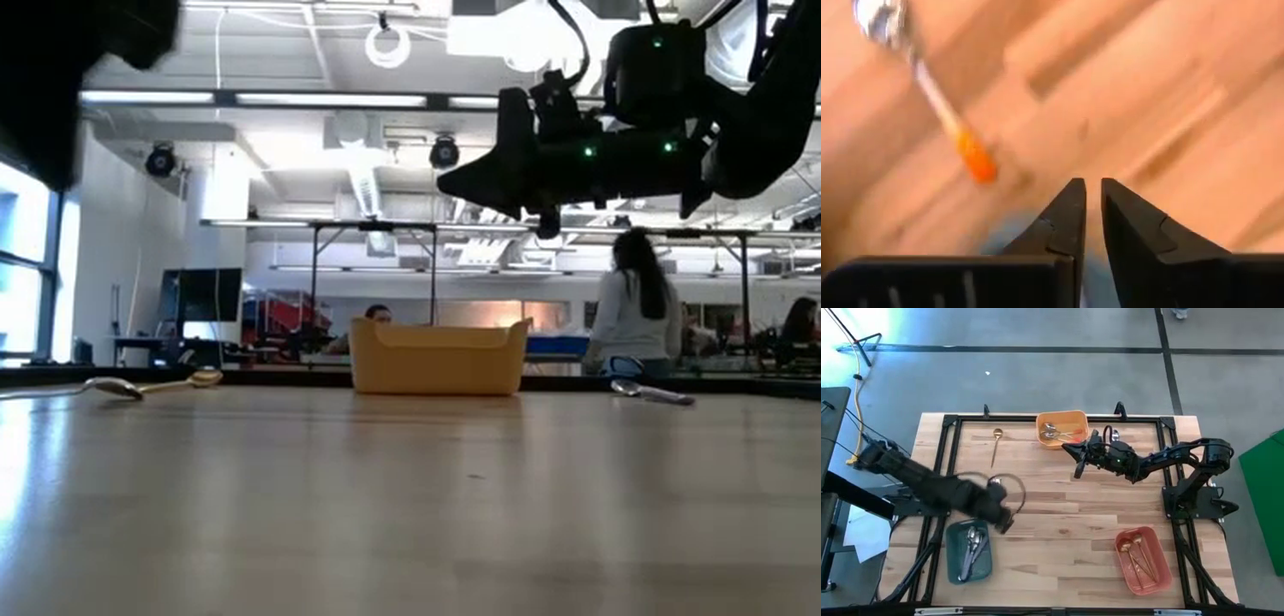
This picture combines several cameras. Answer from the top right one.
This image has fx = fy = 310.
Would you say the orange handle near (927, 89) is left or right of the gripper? left
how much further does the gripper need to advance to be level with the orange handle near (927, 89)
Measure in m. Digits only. 0.121
